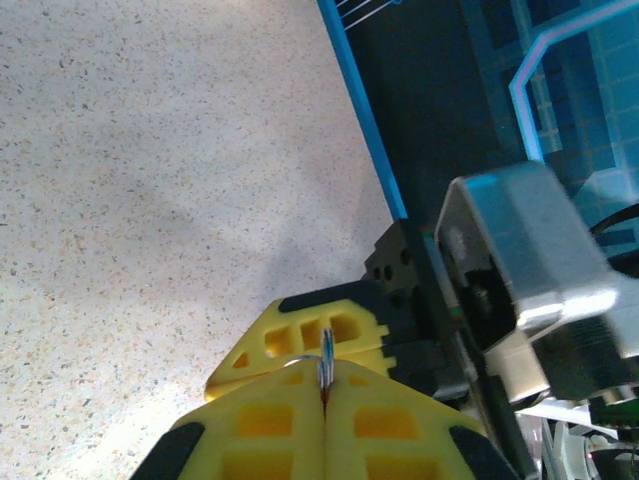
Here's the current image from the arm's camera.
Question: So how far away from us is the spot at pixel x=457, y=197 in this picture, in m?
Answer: 0.106 metres.

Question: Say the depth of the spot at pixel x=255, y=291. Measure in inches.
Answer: Close to 15.0 inches.

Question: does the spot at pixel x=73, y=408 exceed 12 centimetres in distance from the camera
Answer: yes

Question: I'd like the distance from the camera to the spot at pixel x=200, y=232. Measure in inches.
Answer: It's about 13.6 inches away.

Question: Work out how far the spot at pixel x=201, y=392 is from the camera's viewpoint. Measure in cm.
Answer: That's 31.9 centimetres.

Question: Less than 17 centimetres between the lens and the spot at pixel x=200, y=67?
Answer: no

